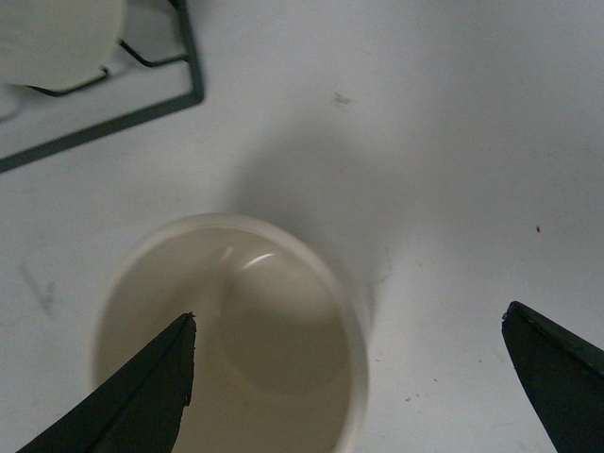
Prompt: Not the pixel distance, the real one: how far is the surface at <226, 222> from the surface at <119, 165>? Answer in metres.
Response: 0.133

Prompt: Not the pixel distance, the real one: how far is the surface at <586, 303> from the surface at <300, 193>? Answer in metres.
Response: 0.144

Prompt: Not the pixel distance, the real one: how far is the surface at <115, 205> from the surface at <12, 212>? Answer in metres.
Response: 0.078

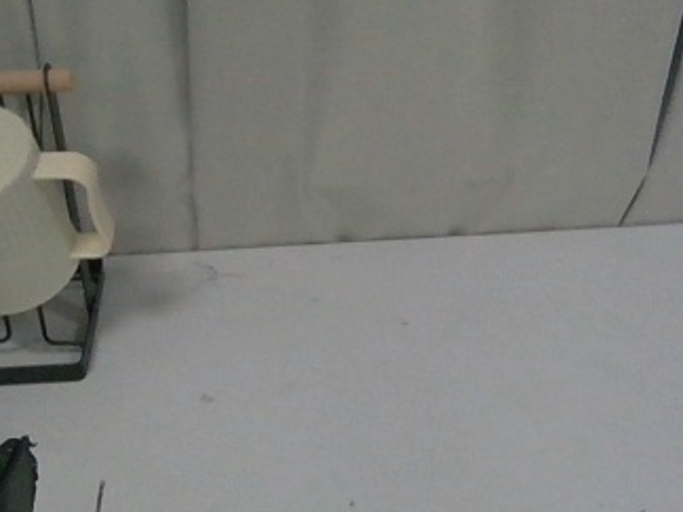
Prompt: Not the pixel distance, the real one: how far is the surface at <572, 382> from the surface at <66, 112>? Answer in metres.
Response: 0.364

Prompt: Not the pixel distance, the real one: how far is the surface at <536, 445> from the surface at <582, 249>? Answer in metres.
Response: 0.228

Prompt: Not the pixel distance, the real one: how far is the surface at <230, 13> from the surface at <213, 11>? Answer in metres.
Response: 0.010

